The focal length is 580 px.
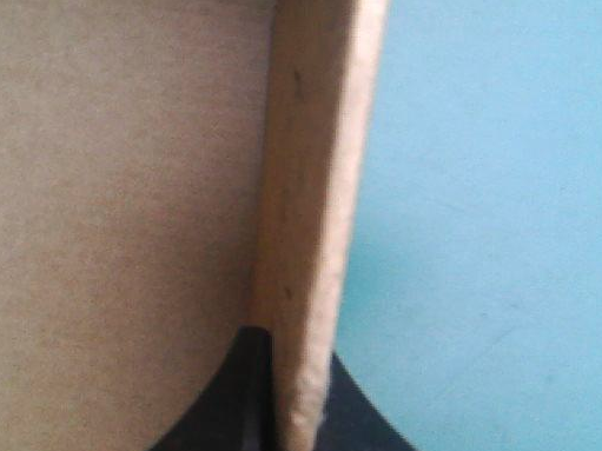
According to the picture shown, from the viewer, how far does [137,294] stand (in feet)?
0.548

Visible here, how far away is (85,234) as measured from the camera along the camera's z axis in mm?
162

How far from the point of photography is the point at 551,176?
184 millimetres

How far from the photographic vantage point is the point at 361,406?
0.089 meters

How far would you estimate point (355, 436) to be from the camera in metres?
0.080

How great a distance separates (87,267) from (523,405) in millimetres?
143

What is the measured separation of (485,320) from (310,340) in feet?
0.395

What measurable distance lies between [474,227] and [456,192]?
0.013m

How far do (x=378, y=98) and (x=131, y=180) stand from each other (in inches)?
3.05

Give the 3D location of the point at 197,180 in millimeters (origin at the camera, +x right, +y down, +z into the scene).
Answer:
(-29, -13, 162)

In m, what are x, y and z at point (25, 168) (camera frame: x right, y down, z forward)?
(-0.076, -0.016, 0.157)

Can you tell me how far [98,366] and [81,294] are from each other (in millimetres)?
22

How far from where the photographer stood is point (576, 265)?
189 millimetres

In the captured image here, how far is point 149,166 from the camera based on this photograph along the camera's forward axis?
16.0 cm

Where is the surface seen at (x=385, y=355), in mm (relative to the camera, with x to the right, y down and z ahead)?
(27, 42, 189)

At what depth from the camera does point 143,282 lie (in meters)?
0.166

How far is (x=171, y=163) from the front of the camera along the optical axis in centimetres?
16.0
